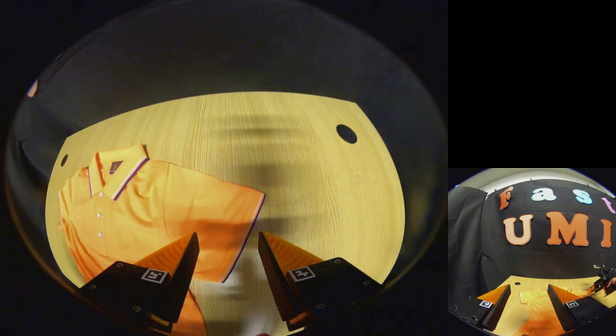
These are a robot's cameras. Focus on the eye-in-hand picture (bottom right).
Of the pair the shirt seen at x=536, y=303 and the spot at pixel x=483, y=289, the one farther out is the spot at pixel x=483, y=289.
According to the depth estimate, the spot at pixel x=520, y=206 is 0.587 meters from the camera.
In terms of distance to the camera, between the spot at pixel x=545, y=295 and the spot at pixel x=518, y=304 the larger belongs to the spot at pixel x=545, y=295.
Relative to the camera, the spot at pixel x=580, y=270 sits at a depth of 0.578 meters.
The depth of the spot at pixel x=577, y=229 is 0.498 meters.
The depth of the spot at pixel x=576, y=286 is 0.440 meters.
